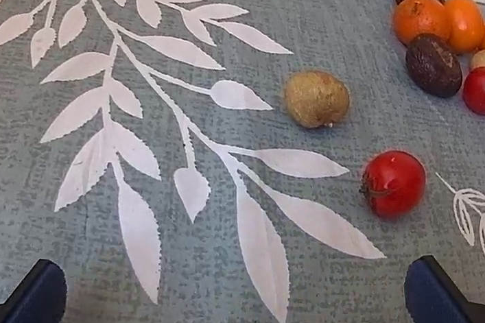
(1) Moving the center of a region of interest from the dark wrinkled fruit at pixel <435, 70> over to the partly hidden small brown fruit at pixel <316, 99>, is the horizontal move to the right or left?
Solution: Left
(2) Tallying items from right to left across the image, does the dark wrinkled fruit at pixel <435, 70> get tallied before the partly hidden small brown fruit at pixel <316, 99>?
Solution: Yes
